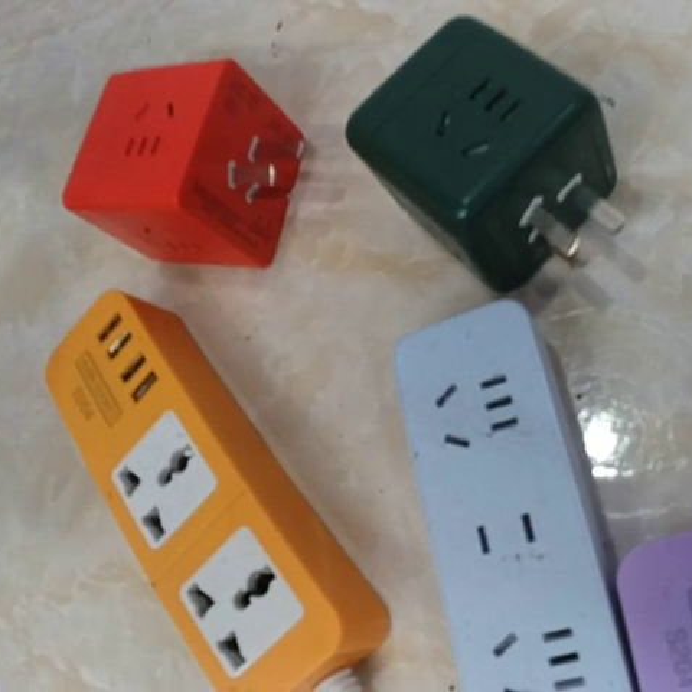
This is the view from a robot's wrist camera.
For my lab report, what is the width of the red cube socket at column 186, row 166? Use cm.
7.9

